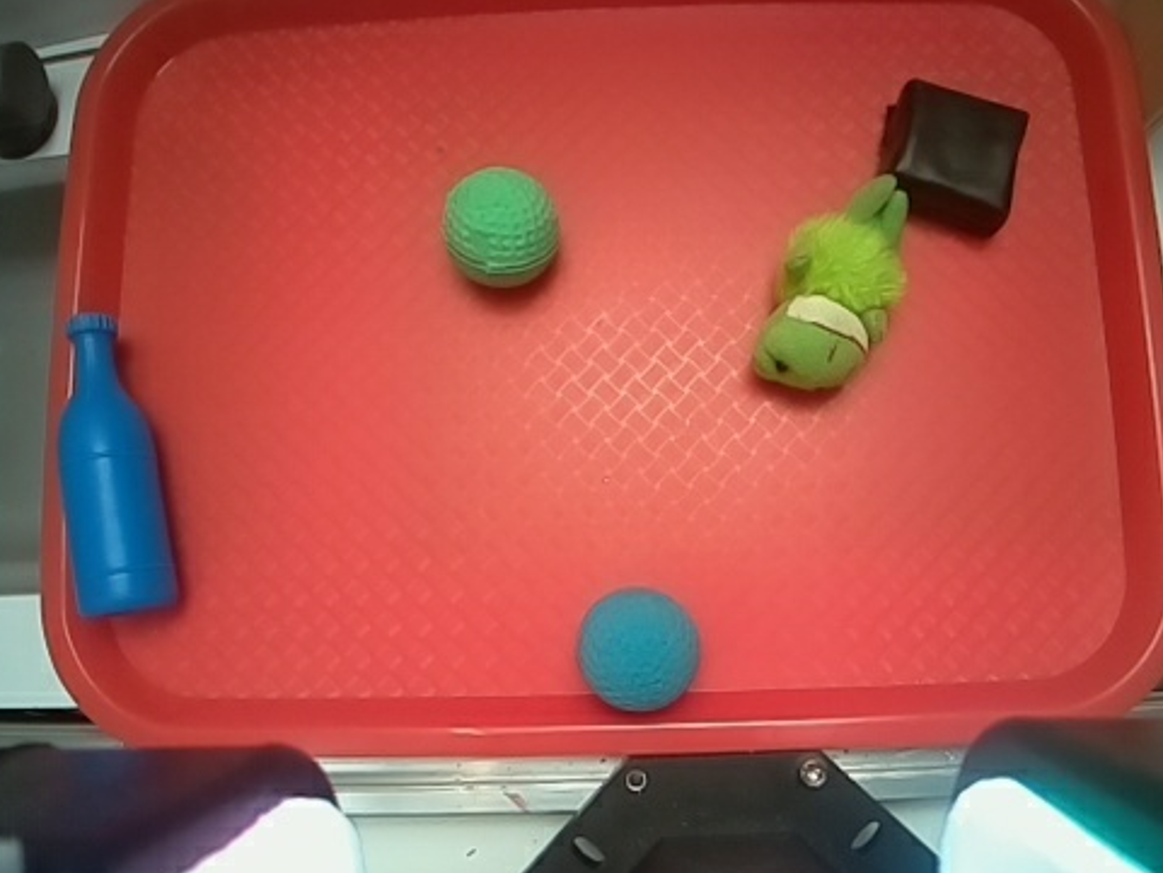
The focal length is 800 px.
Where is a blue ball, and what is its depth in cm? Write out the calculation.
Pixel: (639, 651)
Edge pixels: (639, 588), (639, 712)
Apparent size = 712 - 588 = 124 px
True size ~ 4.1 cm
Distance from the camera = focal length * true size / apparent size = 800 * 4.1 / 124 = 26.5 cm
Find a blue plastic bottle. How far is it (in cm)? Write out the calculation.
Pixel: (117, 475)
Edge pixels: (62, 471), (156, 457)
Apparent size = sqrt((156 - 62)**2 + (471 - 457)**2) = 95 px
True size ~ 3.2 cm
Distance from the camera = focal length * true size / apparent size = 800 * 3.2 / 95 = 26.9 cm
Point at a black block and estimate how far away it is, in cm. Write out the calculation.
Pixel: (956, 153)
Edge pixels: (880, 139), (1015, 179)
Apparent size = sqrt((1015 - 880)**2 + (179 - 139)**2) = 141 px
True size ~ 5.2 cm
Distance from the camera = focal length * true size / apparent size = 800 * 5.2 / 141 = 29.5 cm
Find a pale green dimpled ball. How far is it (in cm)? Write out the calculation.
Pixel: (504, 230)
Edge pixels: (501, 168), (501, 288)
Apparent size = 288 - 168 = 120 px
True size ~ 4.3 cm
Distance from the camera = focal length * true size / apparent size = 800 * 4.3 / 120 = 28.7 cm
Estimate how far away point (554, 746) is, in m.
0.279
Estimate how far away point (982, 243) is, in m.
0.307
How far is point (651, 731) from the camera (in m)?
0.277
